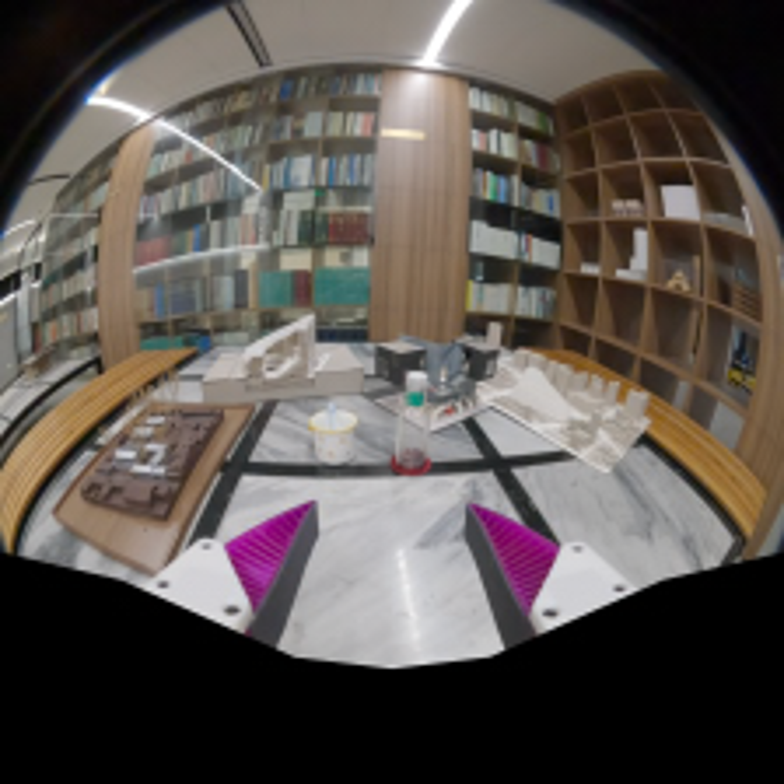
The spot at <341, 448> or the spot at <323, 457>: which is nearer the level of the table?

The spot at <323, 457>

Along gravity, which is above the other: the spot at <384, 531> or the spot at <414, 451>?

The spot at <414, 451>

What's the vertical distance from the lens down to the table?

About 39.9 centimeters

